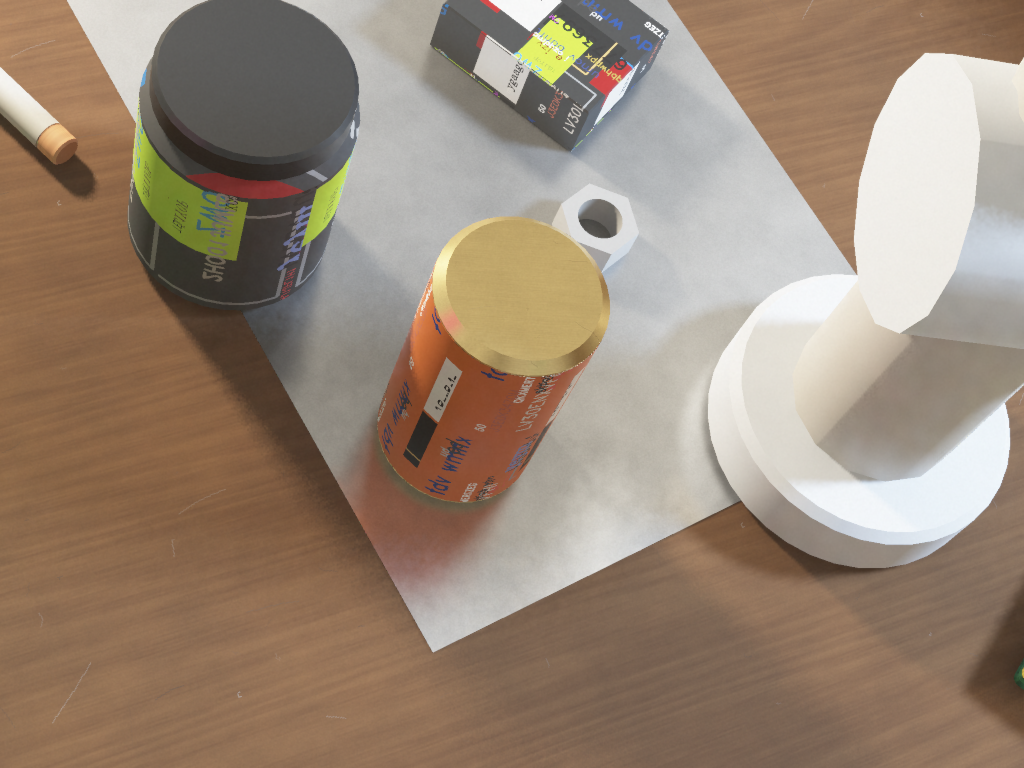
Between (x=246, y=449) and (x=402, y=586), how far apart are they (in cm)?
8.4

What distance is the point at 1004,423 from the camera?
0.770m

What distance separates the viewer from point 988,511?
0.790 m

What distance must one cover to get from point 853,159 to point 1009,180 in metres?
0.293

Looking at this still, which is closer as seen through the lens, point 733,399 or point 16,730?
point 16,730

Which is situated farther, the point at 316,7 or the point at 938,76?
the point at 316,7

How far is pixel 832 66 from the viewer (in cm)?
88.8

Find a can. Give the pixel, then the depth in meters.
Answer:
(491,357), 0.624 meters

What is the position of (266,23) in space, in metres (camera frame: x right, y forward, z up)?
(-0.093, 0.677, 0.137)

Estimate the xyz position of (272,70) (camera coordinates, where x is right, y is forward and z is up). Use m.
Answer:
(-0.090, 0.667, 0.117)

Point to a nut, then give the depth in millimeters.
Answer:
(603, 213), 803 millimeters

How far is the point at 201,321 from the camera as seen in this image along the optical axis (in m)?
0.739

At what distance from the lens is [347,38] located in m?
0.823

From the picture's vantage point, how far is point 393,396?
0.700 m

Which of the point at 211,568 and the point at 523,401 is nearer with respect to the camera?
the point at 523,401

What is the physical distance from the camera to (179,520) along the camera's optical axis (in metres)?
0.697

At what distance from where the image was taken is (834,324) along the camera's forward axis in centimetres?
71.6

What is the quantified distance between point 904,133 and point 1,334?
361mm

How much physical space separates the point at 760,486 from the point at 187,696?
9.76 inches
